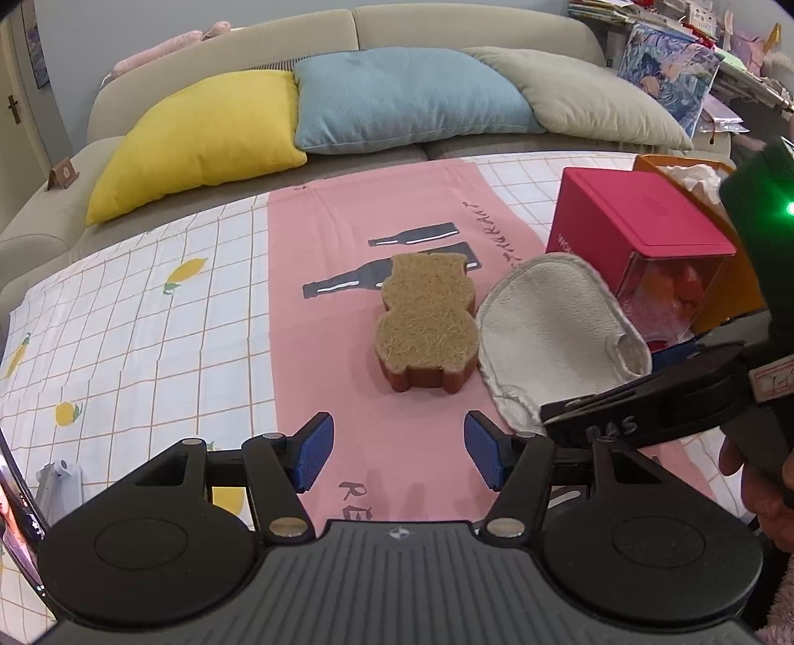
Sweeping the gripper from the image's left edge toward its right edge, which object does it meet first, the brown bear-shaped sponge or the red lid? Answer: the brown bear-shaped sponge
Numbering the items starting from the image's left edge, which gets number 1, the brown bear-shaped sponge or the red lid? Answer: the brown bear-shaped sponge
If only the right half of the picture were kept, would the cream cloth mitt be cropped out? Answer: no
If pixel rows were numbered from the bottom of the photo upward, which of the cream cloth mitt or the red lid would sit on a lower-numbered row? Answer: the cream cloth mitt
A hand reaching in from which edge of the photo is more likely to knock the cream cloth mitt, left or right? Answer: right
